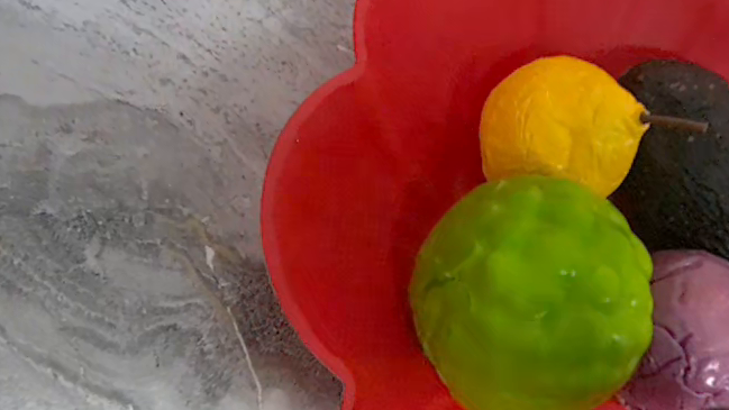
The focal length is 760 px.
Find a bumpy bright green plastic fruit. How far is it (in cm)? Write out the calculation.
Location: (534, 263)
Edges: (461, 199), (604, 400)
Apparent size = √((604 - 461)² + (400 - 199)²) = 247 px
Actual size ≈ 6.9 cm
Depth = focal length · actual size / apparent size = 760 · 6.9 / 247 = 21.2 cm
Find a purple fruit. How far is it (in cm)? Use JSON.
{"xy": [705, 366], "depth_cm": 24.2}
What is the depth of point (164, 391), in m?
0.23
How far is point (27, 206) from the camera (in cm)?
23.0
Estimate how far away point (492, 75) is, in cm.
28.0
